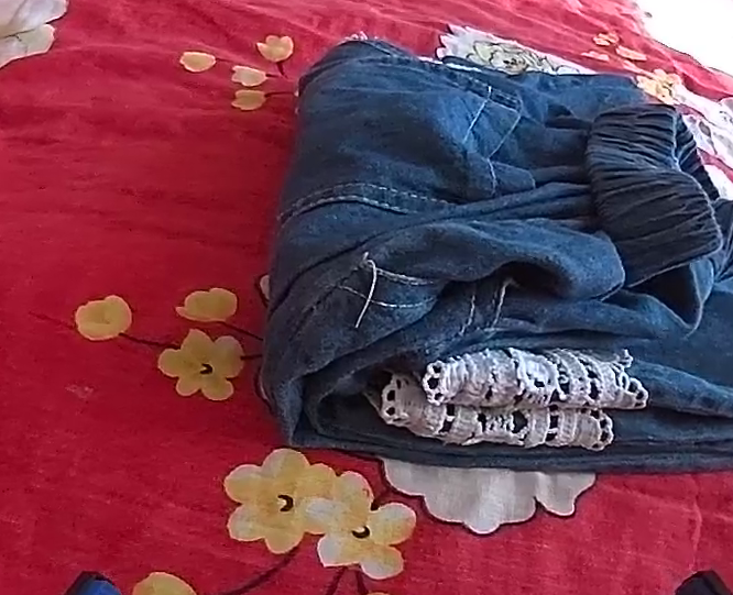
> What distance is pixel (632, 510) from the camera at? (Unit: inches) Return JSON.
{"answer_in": 7.0}
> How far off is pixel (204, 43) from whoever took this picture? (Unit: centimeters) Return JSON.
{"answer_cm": 33.6}
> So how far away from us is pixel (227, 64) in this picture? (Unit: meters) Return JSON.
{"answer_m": 0.324}
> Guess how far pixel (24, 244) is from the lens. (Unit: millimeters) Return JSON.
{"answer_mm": 213}
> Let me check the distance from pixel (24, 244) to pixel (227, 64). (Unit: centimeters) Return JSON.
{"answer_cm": 15.5}
